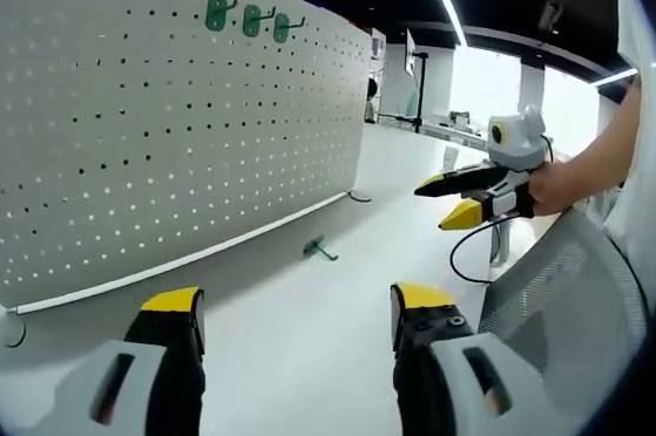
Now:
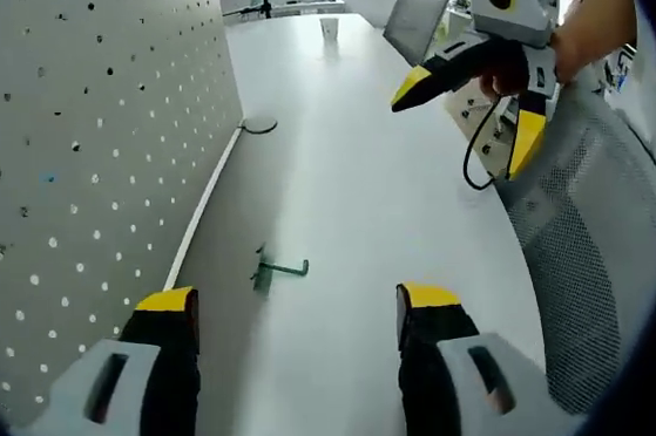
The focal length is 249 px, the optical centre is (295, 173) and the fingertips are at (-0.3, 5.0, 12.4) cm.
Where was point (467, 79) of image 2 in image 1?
[471, 190]
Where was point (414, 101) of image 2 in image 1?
[430, 193]
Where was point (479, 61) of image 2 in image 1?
[481, 180]
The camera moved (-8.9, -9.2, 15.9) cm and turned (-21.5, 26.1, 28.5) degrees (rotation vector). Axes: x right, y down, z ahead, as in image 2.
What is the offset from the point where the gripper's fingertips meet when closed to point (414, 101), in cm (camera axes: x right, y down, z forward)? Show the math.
Match in image 1: (430, 193)
Lens distortion: too large to triangulate
Depth: about 18.3 cm
Right of the camera: about 9.9 cm
Down from the camera: about -6.0 cm
Offset = (right, down, depth) - fingertips = (9.9, -6.0, 18.3) - (-0.3, 5.0, 12.4) = (10.2, -11.0, 5.9) cm
Would closing now pinch that exact spot? no
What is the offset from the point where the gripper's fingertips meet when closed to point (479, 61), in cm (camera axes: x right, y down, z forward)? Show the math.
Match in image 1: (481, 180)
Lens distortion: large, but it has little effect on this depth
Without the rotation = (481, 180) rotated by (21.5, -26.1, -28.5) degrees = (317, 35)
Shift in x = 317 - 479 = -162 px
Pixels from centre = 317 - 295 = 22 px
Depth = (focal length * move right - pixels from centre * move ahead) / shift = (249 * (-8.9) - 22 * 15.9) / (-162) = (-2216.1 - 349.8) / (-162) = -2565.9 / (-162) = 15.8 cm
Right of the camera: about 16.2 cm
Down from the camera: about -9.9 cm
Offset = (right, down, depth) - fingertips = (16.2, -9.9, 15.8) - (-0.3, 5.0, 12.4) = (16.5, -14.9, 3.4) cm
Would closing now pinch that exact spot? no
